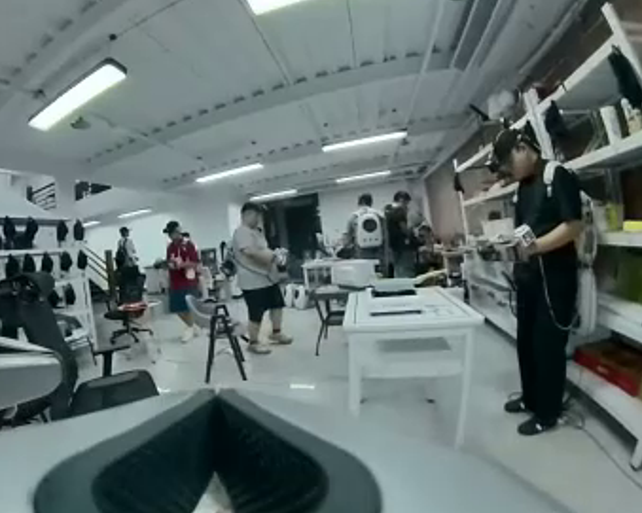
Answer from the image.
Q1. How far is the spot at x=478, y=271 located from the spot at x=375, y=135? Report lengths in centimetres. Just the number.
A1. 223

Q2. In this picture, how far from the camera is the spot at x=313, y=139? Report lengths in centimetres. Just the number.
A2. 482

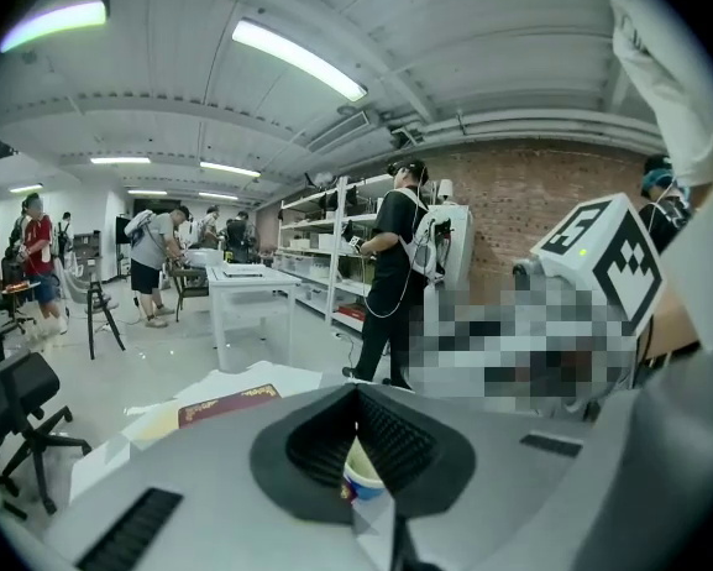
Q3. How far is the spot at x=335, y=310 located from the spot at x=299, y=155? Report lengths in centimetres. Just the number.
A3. 312

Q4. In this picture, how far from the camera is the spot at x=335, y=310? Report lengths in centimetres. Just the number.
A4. 260

